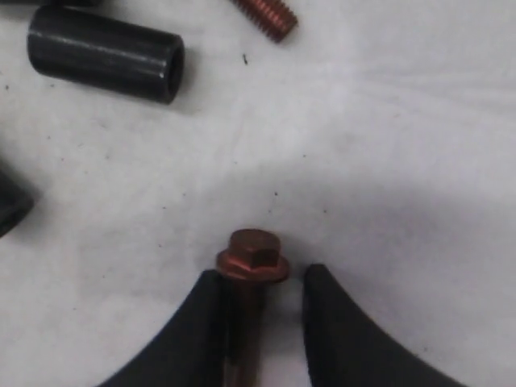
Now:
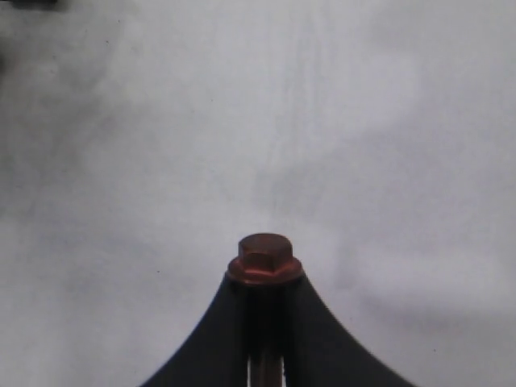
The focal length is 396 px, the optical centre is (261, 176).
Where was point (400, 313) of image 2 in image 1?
out of view
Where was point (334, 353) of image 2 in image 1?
on the gripper
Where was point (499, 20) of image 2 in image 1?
out of view
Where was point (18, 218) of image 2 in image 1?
out of view
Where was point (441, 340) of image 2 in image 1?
out of view
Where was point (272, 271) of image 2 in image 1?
on the gripper
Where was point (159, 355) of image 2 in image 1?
out of view
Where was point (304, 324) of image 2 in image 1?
on the gripper
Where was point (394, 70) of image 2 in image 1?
out of view
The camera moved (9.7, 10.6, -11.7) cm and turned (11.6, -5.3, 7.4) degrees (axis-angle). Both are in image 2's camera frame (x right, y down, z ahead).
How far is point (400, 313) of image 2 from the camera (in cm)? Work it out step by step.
In image 1: out of view, so can't triangulate
Depth by eye ≈ 20.9 cm
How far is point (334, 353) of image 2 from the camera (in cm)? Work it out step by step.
In image 1: it moves with the camera, so can't triangulate
Depth by eye ≈ 7.1 cm
